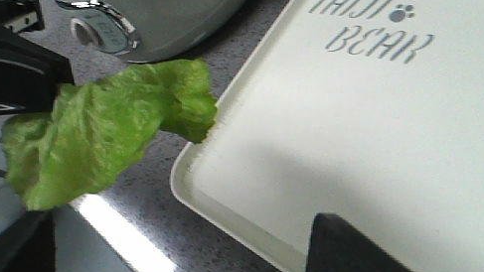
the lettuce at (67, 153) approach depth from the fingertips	8.3 centimeters.
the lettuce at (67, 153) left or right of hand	Left.
